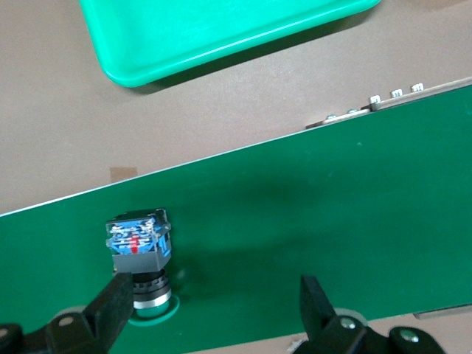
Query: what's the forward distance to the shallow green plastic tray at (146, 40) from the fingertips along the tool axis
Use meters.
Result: The shallow green plastic tray at (146, 40) is 0.124 m ahead.
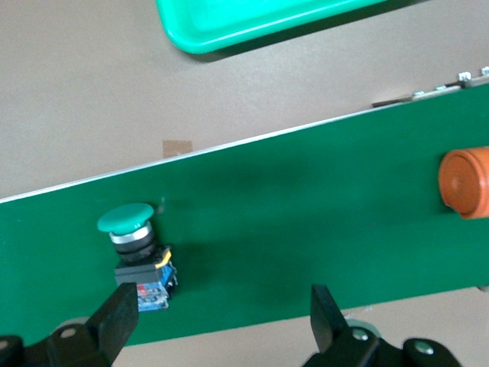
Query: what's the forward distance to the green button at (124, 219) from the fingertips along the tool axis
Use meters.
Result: The green button at (124, 219) is 0.047 m ahead.
